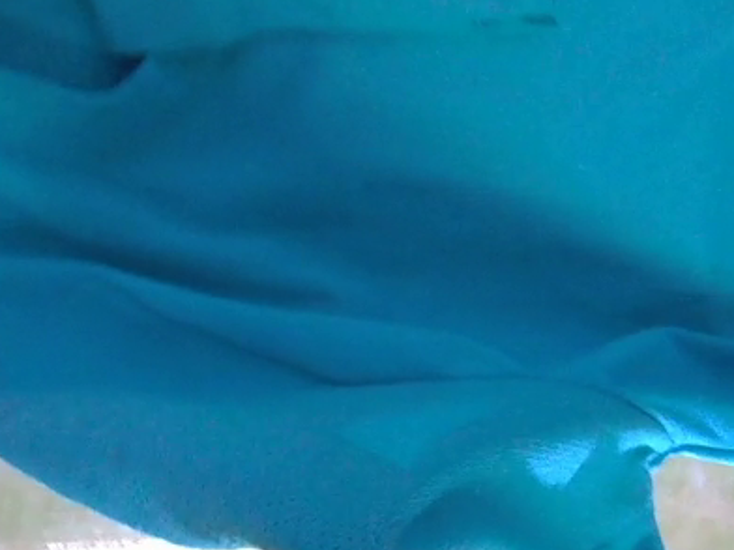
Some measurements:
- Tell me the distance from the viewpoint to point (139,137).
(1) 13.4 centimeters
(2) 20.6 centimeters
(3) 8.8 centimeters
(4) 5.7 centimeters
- (2)
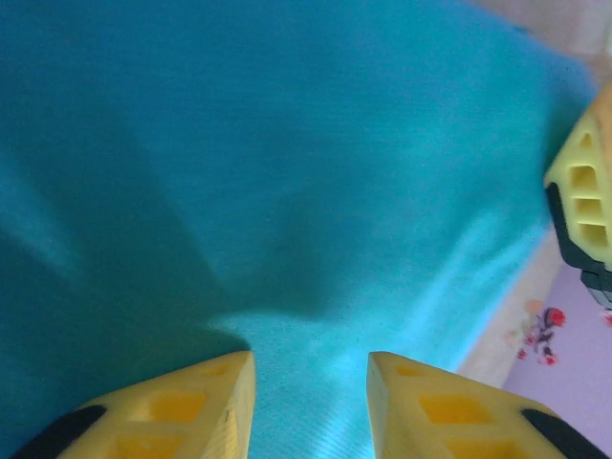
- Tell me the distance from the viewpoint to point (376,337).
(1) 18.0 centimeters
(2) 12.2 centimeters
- (2)
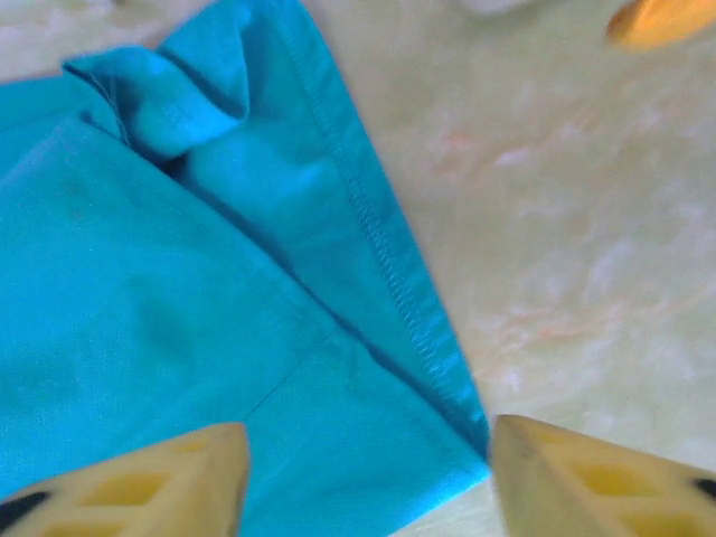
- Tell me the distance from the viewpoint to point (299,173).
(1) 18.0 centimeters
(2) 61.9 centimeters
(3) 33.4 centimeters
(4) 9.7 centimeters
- (1)
